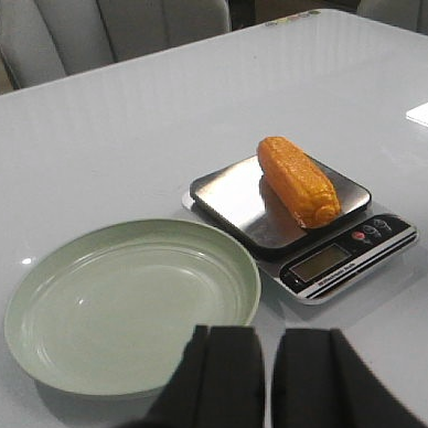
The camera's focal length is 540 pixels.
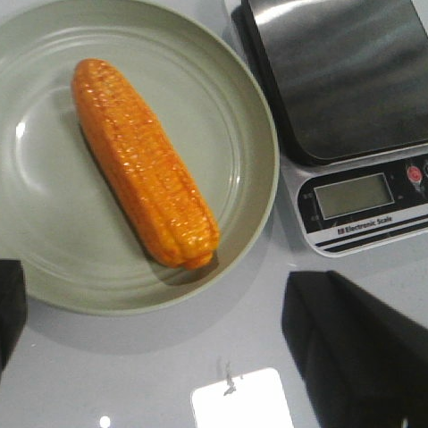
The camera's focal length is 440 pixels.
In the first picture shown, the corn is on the right.
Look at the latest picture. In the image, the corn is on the left.
